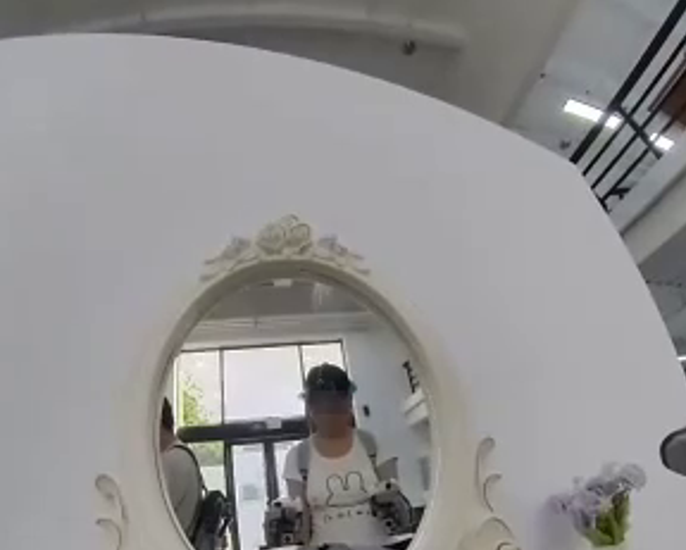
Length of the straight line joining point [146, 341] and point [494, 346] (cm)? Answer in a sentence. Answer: The vector from point [146, 341] to point [494, 346] has a length of 63.4 centimetres.
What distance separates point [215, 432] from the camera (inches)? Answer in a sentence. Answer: In camera coordinates, point [215, 432] has a depth of 20.1 inches.
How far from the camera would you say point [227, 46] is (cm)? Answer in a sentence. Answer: The z-distance from the camera to point [227, 46] is 131.6 centimetres.
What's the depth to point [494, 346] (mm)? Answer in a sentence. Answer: Point [494, 346] lies at roughly 664 millimetres from the camera.
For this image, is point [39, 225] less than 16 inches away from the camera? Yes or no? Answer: no
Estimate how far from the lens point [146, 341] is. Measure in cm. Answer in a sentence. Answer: The distance from the camera to point [146, 341] is 53.5 centimetres.
